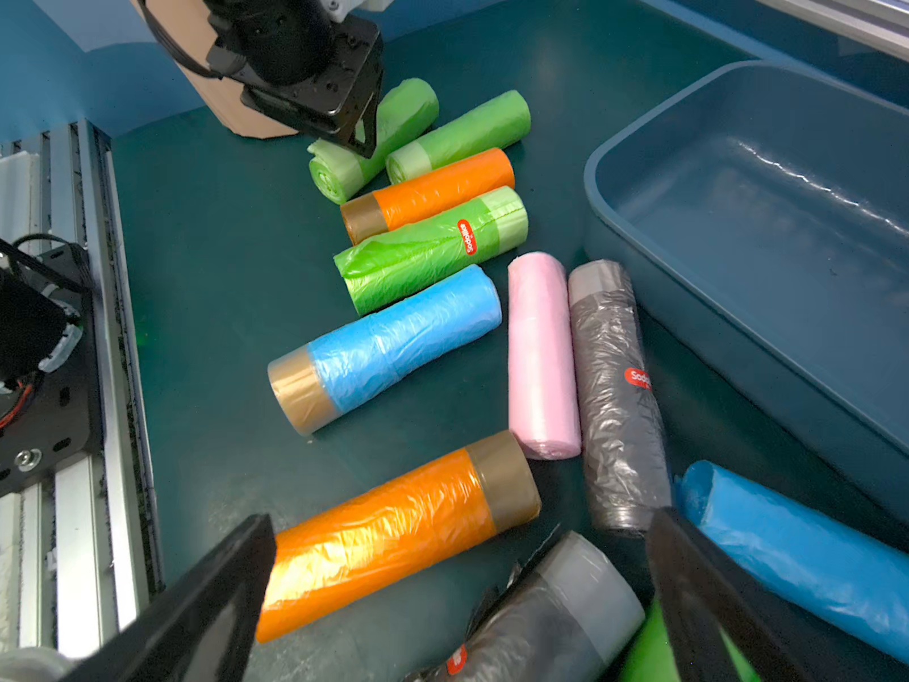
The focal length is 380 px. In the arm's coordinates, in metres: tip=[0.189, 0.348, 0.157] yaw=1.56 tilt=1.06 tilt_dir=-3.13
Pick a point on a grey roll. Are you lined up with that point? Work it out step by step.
Grey roll: pixel (628, 481)
Spot straight below the gripper: (462, 581)
Offset right in the picture ≈ 0.086 m
Offset up in the picture ≈ 0.040 m
Picture right, in the arm's axes = (cos(yaw), sin(yaw)) = (cos(1.56), sin(1.56)) = (0.011, 1.000)
Picture up, in the arm's axes = (-sin(yaw), cos(yaw)) = (-1.000, 0.011)
Move = offset right * picture right + offset up * picture up = 0.086 * (0.011, 1.000) + 0.040 * (-1.000, 0.011) = (-0.039, 0.086) m
New position = tip + move = (0.189, 0.348) + (-0.039, 0.086) = (0.150, 0.434) m
Length of the move = sqrt((-0.039)^2 + 0.086^2) = 0.094 m
Lined up (within 0.02 m)? 0.094 >= 0.02, so no
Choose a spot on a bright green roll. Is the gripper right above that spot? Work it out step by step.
Bright green roll: pixel (405, 259)
Spot straight below the gripper: (462, 581)
Offset right in the picture ≈ -0.039 m
Offset up in the picture ≈ 0.185 m
Picture right, in the arm's axes = (cos(yaw), sin(yaw)) = (cos(1.56), sin(1.56)) = (0.011, 1.000)
Picture up, in the arm's axes = (-sin(yaw), cos(yaw)) = (-1.000, 0.011)
Move = offset right * picture right + offset up * picture up = -0.039 * (0.011, 1.000) + 0.185 * (-1.000, 0.011) = (-0.185, -0.037) m
New position = tip + move = (0.189, 0.348) + (-0.185, -0.037) = (0.004, 0.311) m
Length of the move = sqrt((-0.185)^2 + (-0.037)^2) = 0.189 m
Lined up (within 0.02 m)? 0.189 >= 0.02, so no
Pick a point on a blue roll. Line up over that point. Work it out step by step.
Blue roll: pixel (878, 593)
Spot straight below the gripper: (462, 581)
Offset right in the picture ≈ 0.184 m
Offset up in the picture ≈ -0.004 m
Picture right, in the arm's axes = (cos(yaw), sin(yaw)) = (cos(1.56), sin(1.56)) = (0.011, 1.000)
Picture up, in the arm's axes = (-sin(yaw), cos(yaw)) = (-1.000, 0.011)
Move = offset right * picture right + offset up * picture up = 0.184 * (0.011, 1.000) + (-0.004) * (-1.000, 0.011) = (0.006, 0.184) m
New position = tip + move = (0.189, 0.348) + (0.006, 0.184) = (0.195, 0.532) m
Length of the move = sqrt(0.006^2 + 0.184^2) = 0.184 m
Lined up before moving (within 0.02 m)? 0.184 >= 0.02, so no
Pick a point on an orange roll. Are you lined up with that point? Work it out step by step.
Orange roll: pixel (408, 202)
Spot straight below the gripper: (462, 581)
Offset right in the picture ≈ -0.041 m
Offset up in the picture ≈ 0.244 m
Picture right, in the arm's axes = (cos(yaw), sin(yaw)) = (cos(1.56), sin(1.56)) = (0.011, 1.000)
Picture up, in the arm's axes = (-sin(yaw), cos(yaw)) = (-1.000, 0.011)
Move = offset right * picture right + offset up * picture up = -0.041 * (0.011, 1.000) + 0.244 * (-1.000, 0.011) = (-0.244, -0.038) m
New position = tip + move = (0.189, 0.348) + (-0.244, -0.038) = (-0.055, 0.310) m
Length of the move = sqrt((-0.244)^2 + (-0.038)^2) = 0.247 m
Lined up (within 0.02 m)? 0.247 >= 0.02, so no
